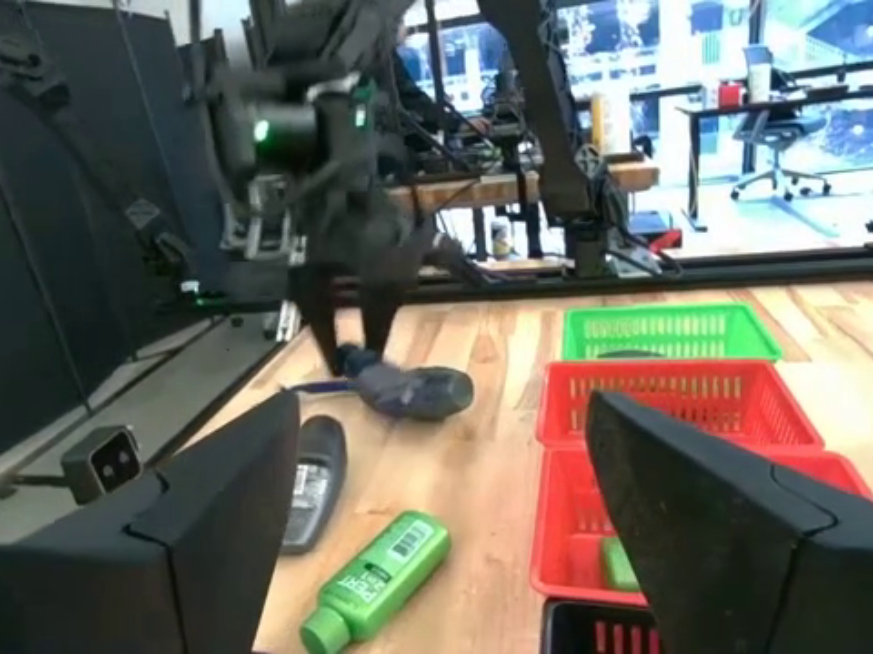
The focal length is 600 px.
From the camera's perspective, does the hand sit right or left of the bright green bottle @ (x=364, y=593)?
right

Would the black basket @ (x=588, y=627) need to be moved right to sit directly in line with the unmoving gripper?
nope

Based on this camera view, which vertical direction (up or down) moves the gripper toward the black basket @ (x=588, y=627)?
down

